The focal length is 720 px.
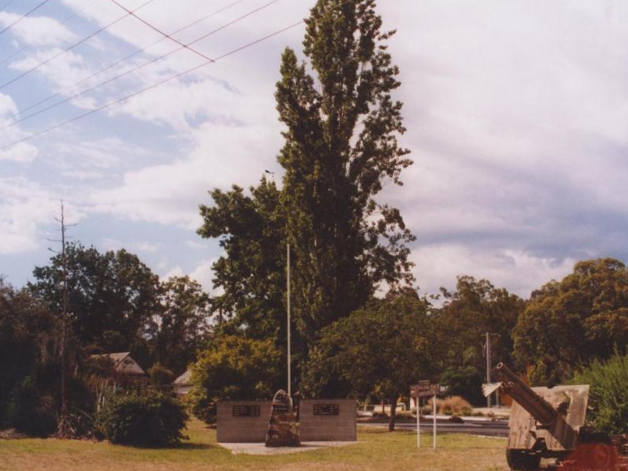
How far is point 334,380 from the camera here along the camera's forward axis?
35.3m

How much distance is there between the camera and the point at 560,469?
16.0 meters

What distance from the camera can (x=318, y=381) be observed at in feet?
115

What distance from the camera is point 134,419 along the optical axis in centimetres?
2483

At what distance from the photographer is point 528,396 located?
15868 millimetres

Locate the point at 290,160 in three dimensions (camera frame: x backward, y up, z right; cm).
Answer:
(-3521, 365, -115)

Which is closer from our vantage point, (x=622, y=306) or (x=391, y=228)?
(x=391, y=228)

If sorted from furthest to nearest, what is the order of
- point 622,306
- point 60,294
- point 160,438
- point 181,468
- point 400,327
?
point 60,294, point 622,306, point 400,327, point 160,438, point 181,468

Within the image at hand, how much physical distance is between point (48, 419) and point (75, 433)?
181 centimetres

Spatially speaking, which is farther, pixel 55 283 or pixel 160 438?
pixel 55 283

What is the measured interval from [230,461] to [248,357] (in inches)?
533

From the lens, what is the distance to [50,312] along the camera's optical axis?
3532cm

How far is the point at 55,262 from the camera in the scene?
68.7 m

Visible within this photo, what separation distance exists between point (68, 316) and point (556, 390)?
1110 inches

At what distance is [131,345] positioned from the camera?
7225cm

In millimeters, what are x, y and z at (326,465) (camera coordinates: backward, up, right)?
(-18738, -5942, 335)

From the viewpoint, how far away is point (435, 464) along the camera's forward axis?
720 inches

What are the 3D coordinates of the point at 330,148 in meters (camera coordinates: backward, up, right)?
(-34.95, 4.19, 0.81)

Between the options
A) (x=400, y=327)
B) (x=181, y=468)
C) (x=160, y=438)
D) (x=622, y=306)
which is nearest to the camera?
(x=181, y=468)

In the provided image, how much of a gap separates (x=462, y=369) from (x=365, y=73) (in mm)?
31098

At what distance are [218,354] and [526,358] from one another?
30.6 metres

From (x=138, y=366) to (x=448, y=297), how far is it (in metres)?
29.8

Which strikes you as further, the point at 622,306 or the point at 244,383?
the point at 622,306
